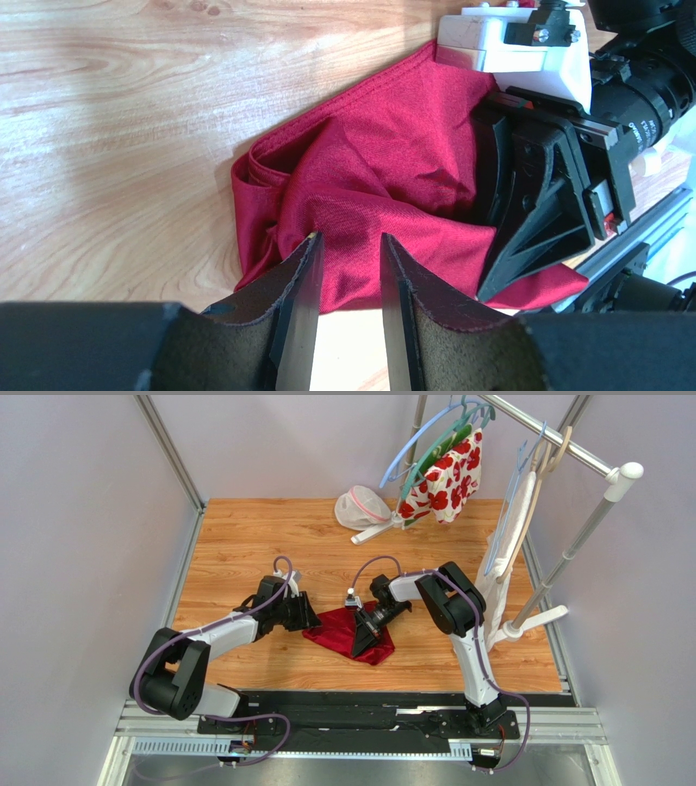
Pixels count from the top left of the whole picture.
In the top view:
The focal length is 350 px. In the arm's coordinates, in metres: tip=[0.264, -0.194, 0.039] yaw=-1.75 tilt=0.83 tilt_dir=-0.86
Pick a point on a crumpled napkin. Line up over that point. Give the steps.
Crumpled napkin: pixel (384, 179)
Going straight down, the gripper lands at: (339, 237)
Offset right in the image ≈ 0.039 m
Offset up in the image ≈ 0.018 m
Image right, in the arm's axes = (cos(yaw), sin(yaw)) = (cos(-1.75), sin(-1.75)) = (-0.178, -0.984)
Image up, in the arm's axes = (-sin(yaw), cos(yaw)) = (0.984, -0.178)
Move = offset right · image right + offset up · image up = 0.039 · (-0.178, -0.984) + 0.018 · (0.984, -0.178) = (0.011, -0.042) m
Goal = tip + move = (0.264, -0.194) + (0.011, -0.042) = (0.275, -0.236) m
Length of the move = √(0.011² + (-0.042)²) = 0.043 m
Lined up before moving (within 0.02 m)? 0.043 ≥ 0.02, so no
